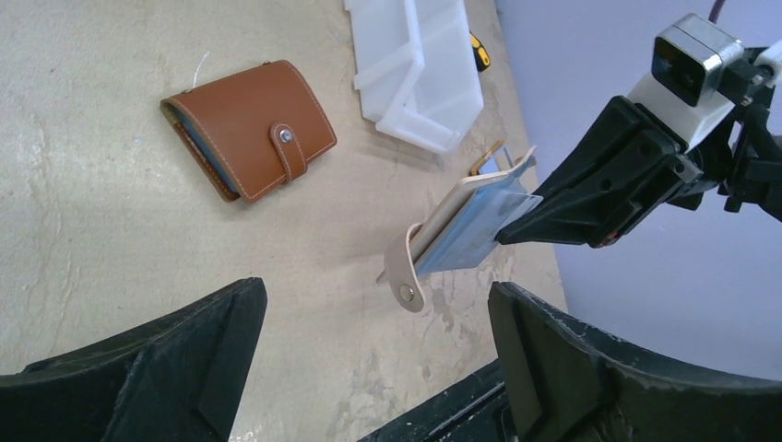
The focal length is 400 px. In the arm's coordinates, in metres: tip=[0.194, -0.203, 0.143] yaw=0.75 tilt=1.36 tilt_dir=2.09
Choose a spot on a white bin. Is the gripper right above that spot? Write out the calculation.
White bin: at (397, 40)
Where the gripper would land: (210, 327)
Gap right in the picture ≈ 0.086 m
Gap up in the picture ≈ 0.256 m
Picture right, in the arm's axes = (cos(yaw), sin(yaw)) = (cos(0.75), sin(0.75)) = (0.732, 0.682)
Picture up, in the arm's axes = (-sin(yaw), cos(yaw)) = (-0.682, 0.732)
Move = gap right * picture right + gap up * picture up = 0.086 * (0.732, 0.682) + 0.256 * (-0.682, 0.732) = (-0.112, 0.246) m
Goal = tip + move = (0.194, -0.203) + (-0.112, 0.246) = (0.082, 0.043) m
Distance to move = sqrt((-0.112)^2 + 0.246^2) = 0.270 m
Lined up (within 0.02 m)? 0.270 >= 0.02, so no
